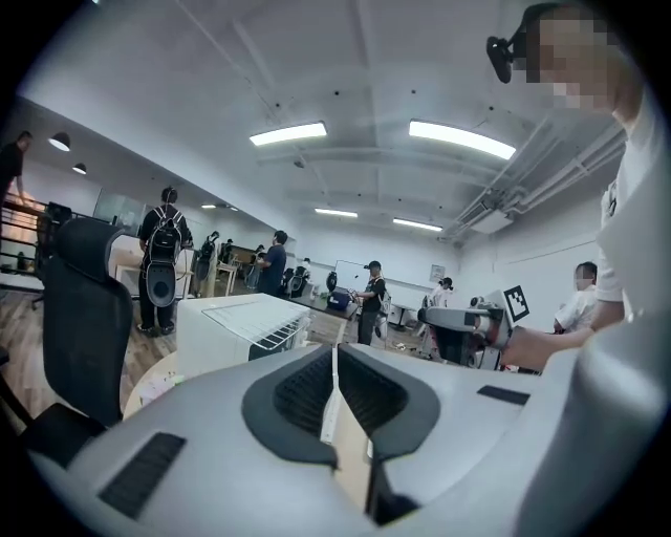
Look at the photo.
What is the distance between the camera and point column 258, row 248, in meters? About 4.941 m
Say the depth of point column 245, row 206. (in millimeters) About 3480 mm
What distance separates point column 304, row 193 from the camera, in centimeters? About 461.6 cm
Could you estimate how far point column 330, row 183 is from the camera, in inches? About 151.8 in
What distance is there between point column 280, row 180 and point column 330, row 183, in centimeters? About 154.7 cm
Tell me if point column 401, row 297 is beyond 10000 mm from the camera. No
